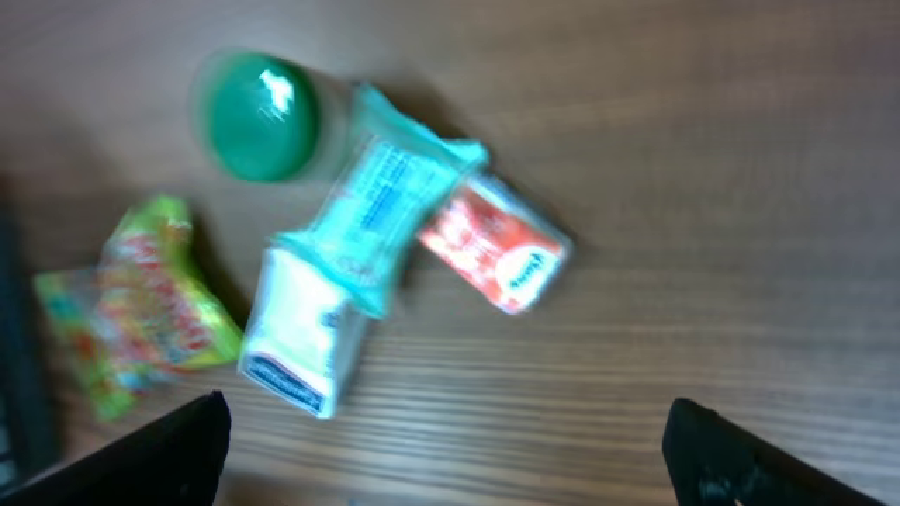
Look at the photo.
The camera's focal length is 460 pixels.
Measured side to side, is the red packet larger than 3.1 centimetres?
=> yes
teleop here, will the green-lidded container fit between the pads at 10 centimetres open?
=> yes
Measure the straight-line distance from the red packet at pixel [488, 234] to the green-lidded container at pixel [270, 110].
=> 13.0 centimetres
